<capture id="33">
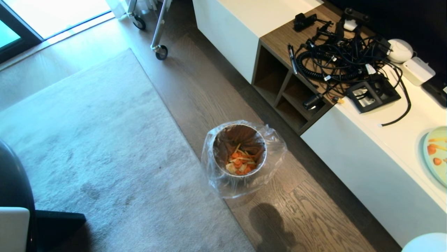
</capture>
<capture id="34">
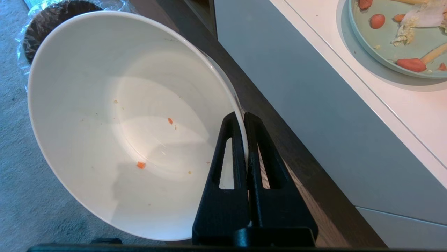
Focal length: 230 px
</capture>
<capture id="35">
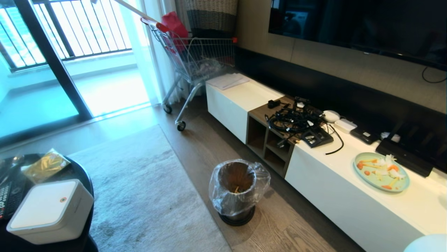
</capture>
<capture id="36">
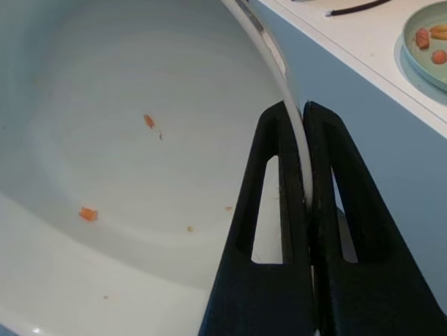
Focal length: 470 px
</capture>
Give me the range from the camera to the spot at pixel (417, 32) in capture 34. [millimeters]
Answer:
~309 mm
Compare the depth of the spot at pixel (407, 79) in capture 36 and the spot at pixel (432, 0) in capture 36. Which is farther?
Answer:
The spot at pixel (432, 0) in capture 36
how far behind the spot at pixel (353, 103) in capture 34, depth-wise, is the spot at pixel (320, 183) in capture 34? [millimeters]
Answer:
~340 mm
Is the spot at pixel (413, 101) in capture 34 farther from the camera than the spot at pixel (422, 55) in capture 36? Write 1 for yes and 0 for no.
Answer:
0
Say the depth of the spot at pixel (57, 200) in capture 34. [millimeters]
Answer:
~672 mm
